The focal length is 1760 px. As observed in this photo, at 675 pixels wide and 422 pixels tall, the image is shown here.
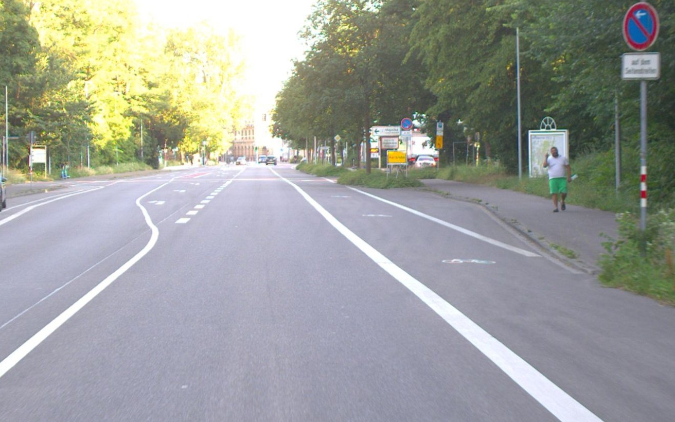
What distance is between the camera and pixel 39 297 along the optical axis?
1972 cm

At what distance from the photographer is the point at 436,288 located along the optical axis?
69.6ft

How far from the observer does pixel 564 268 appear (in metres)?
26.1

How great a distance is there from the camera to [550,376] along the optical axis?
1274cm

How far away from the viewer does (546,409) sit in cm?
1111

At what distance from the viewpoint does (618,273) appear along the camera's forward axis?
22596 mm

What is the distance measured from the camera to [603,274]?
958 inches

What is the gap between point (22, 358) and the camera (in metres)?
13.4
